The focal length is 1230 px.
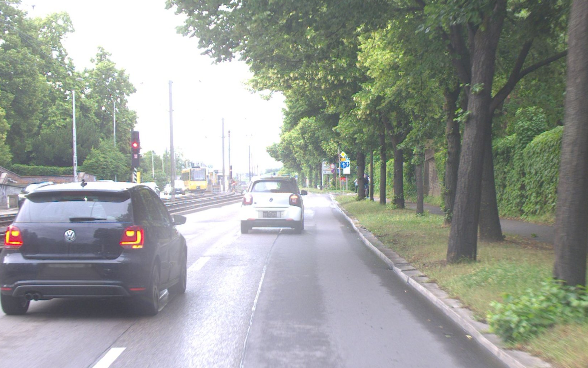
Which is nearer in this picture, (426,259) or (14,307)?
(14,307)

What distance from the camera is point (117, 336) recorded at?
11.8m

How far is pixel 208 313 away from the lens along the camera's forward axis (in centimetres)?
1351

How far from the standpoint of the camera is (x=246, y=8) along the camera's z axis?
969 inches

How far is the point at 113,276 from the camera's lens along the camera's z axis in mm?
11973

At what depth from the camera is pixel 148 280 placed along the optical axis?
480 inches

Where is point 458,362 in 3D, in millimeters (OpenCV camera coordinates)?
(1378, 1485, 10309)

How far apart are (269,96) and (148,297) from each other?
1596 inches

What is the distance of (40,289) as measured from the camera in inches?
471

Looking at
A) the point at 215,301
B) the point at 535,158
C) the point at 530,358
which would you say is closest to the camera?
the point at 530,358

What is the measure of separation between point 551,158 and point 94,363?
27270 millimetres

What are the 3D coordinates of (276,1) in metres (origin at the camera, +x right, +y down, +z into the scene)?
(-0.29, -3.00, 20.48)

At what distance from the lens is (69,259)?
11.9 metres

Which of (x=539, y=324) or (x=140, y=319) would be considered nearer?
(x=539, y=324)

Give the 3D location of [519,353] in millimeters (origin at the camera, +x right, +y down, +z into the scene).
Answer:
(1868, 1396, 10204)

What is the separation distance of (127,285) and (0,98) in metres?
66.8

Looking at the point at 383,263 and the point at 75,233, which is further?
the point at 383,263

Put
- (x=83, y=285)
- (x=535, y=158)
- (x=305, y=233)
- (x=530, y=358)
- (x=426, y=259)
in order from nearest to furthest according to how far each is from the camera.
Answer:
(x=530, y=358) → (x=83, y=285) → (x=426, y=259) → (x=305, y=233) → (x=535, y=158)

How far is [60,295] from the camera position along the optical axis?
11901mm

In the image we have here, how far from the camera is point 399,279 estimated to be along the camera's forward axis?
18169 millimetres

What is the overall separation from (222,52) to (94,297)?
13.6m

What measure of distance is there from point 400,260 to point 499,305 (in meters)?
8.45

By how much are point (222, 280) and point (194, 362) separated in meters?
7.64
